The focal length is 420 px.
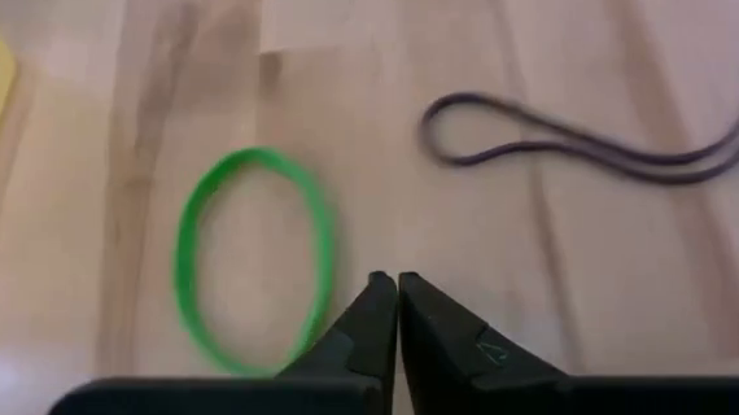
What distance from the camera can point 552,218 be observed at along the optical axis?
0.119 metres

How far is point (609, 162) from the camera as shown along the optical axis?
0.405 ft

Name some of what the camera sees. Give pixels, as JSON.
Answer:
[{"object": "green band", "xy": [252, 260]}]

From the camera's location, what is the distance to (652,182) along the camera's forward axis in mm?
120

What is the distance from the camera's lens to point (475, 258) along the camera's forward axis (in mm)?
116

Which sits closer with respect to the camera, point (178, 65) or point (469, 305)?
point (469, 305)

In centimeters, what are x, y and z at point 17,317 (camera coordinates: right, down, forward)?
(-10.6, 3.3, 12.2)

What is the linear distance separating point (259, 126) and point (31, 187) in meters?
0.081

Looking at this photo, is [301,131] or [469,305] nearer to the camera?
[469,305]

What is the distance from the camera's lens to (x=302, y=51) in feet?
0.493

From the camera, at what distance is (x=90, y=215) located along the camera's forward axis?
0.435 feet

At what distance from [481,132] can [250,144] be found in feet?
0.242

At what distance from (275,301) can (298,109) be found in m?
0.064

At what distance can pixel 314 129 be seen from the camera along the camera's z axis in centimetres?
13.7

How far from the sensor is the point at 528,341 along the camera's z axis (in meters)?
0.107

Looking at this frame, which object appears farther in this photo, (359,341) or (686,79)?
(686,79)

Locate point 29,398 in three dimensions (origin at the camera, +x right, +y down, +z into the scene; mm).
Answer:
(-95, 53, 112)

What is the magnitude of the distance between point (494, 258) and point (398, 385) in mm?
42
